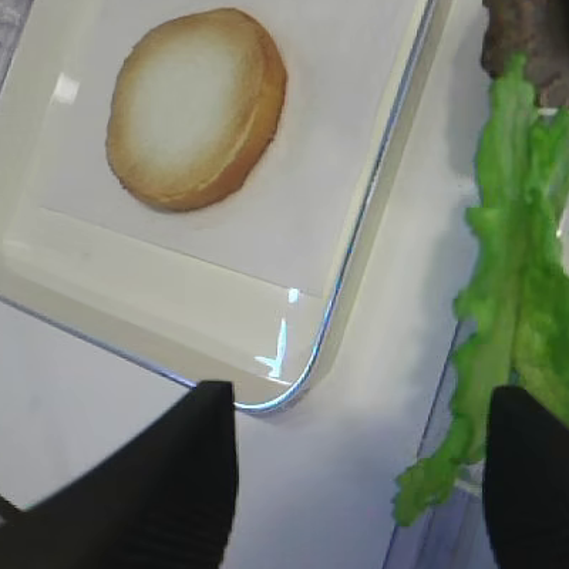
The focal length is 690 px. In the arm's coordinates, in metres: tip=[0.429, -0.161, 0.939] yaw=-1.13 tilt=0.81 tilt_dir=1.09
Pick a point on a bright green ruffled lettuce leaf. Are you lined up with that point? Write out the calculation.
Bright green ruffled lettuce leaf: at (519, 299)
Spot straight below the gripper: (451, 425)
Offset right in the picture ≈ 0.016 m
Offset up in the picture ≈ 0.027 m
Picture right, in the arm's axes = (cos(yaw), sin(yaw)) = (cos(-1.13), sin(-1.13)) = (0.427, -0.904)
Picture up, in the arm's axes = (-sin(yaw), cos(yaw)) = (0.904, 0.427)
Move = offset right × picture right + offset up × picture up = 0.016 × (0.427, -0.904) + 0.027 × (0.904, 0.427) = (0.031, -0.003) m
New position = tip + move = (0.429, -0.161) + (0.031, -0.003) = (0.460, -0.164) m
Distance to move = √(0.031² + (-0.003)²) = 0.031 m
Lined up (within 0.02 m)? 0.031 ≥ 0.02, so no
